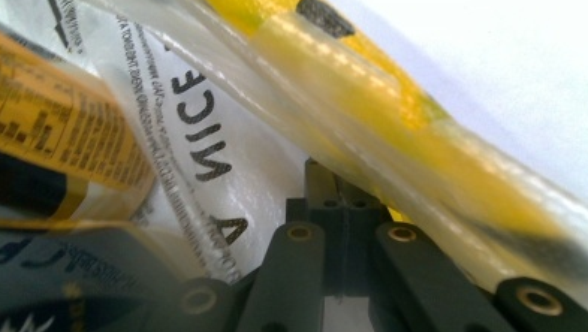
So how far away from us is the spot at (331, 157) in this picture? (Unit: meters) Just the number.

0.097

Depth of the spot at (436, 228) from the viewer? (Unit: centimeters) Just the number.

8.8

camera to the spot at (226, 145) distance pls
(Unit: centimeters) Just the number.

11.2

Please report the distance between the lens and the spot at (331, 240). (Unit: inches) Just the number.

3.1

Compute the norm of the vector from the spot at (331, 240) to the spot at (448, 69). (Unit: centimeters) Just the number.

8.3

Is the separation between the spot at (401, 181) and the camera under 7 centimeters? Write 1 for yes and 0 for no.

0

